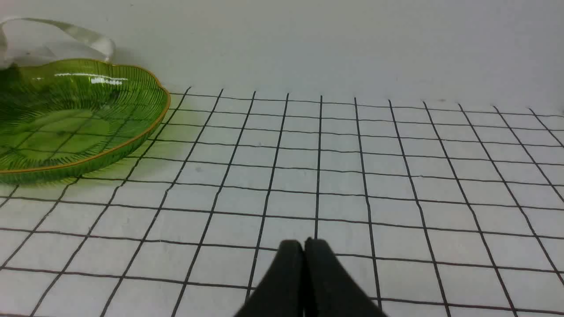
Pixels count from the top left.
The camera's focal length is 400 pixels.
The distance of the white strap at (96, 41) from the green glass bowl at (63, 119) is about 5 inches.
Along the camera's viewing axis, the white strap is 21 inches out.
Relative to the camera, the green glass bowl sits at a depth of 19 inches.
